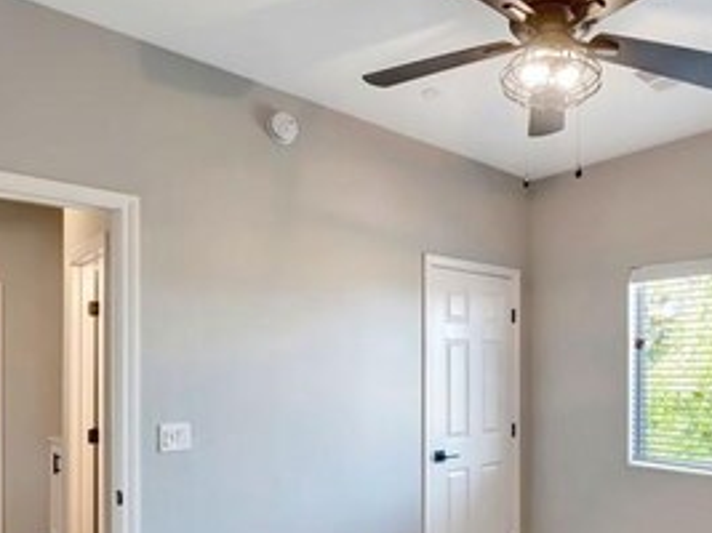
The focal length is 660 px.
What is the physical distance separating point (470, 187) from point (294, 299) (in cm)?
145

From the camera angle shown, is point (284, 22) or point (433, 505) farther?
point (433, 505)

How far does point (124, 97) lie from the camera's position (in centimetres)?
295

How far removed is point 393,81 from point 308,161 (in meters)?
1.24

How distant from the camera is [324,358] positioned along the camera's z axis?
3.36m

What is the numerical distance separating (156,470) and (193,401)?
0.32 metres

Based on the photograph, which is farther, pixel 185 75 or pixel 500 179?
pixel 500 179

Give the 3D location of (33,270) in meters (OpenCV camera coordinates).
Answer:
(-2.45, 0.10, 5.85)

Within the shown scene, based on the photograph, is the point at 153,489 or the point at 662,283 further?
the point at 662,283

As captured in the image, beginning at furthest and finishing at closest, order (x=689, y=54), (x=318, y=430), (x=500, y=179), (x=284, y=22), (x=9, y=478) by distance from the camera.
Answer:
(x=9, y=478), (x=500, y=179), (x=318, y=430), (x=284, y=22), (x=689, y=54)

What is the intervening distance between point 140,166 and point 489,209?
211cm

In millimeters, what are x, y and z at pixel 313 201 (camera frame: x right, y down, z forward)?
(-166, -295, 3413)

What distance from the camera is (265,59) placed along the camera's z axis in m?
3.06

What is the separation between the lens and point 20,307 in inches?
228

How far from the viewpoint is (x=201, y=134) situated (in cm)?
312

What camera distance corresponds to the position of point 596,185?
13.0 ft

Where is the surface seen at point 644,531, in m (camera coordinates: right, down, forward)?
(1.67, 1.53, 3.37)

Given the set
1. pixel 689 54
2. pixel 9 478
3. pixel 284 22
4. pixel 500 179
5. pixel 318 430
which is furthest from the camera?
pixel 9 478

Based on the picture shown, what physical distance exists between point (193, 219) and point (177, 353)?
57 cm

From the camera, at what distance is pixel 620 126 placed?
3.40 metres

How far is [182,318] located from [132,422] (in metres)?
0.47

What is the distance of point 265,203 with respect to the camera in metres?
3.26

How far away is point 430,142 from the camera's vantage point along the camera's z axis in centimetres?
392
